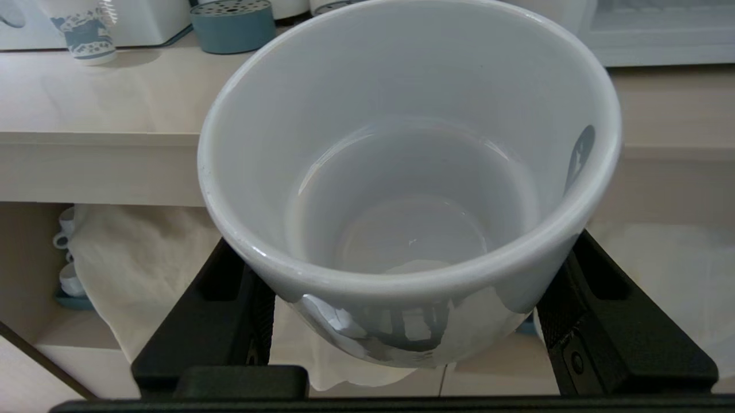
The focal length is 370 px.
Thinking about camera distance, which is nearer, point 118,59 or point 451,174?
point 451,174

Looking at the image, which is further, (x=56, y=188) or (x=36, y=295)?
(x=36, y=295)

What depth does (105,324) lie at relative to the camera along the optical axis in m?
0.77

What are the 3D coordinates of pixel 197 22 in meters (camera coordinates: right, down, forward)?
(-0.245, -0.260, 0.526)

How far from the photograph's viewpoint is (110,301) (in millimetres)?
718

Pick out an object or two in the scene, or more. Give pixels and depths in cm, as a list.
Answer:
- counter [103,149]: 39.0 cm
- cup [402,171]: 13.1 cm

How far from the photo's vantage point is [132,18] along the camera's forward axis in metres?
0.54

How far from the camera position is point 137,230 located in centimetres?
71.1

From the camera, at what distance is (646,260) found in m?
0.58

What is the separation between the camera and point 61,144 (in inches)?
15.33

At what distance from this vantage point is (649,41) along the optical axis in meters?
0.41

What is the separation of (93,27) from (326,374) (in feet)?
2.15

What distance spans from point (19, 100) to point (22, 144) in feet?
0.29

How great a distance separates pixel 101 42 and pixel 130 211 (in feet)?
1.09

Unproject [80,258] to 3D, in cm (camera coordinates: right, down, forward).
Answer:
(-56.4, 10.3, 71.8)

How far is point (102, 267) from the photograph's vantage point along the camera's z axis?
2.343ft

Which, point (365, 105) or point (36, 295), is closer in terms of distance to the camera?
point (365, 105)

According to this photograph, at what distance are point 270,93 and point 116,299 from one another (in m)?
0.81
